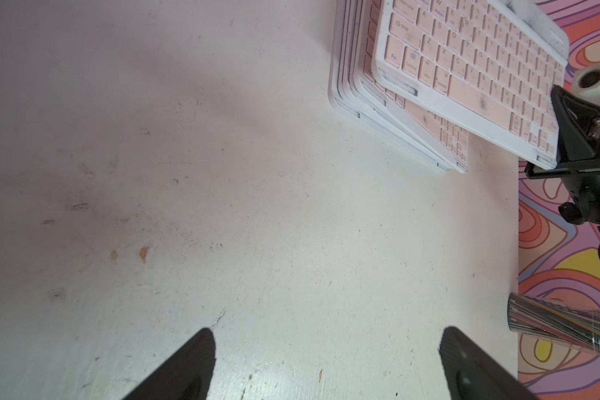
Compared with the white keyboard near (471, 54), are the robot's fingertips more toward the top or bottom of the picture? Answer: Bottom
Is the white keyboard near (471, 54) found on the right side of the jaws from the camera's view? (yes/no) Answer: Yes
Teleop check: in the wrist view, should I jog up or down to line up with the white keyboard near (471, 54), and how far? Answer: 4.1 inches up
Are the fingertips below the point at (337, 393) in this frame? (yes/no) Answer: No
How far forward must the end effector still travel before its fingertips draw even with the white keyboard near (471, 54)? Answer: 7.5 inches
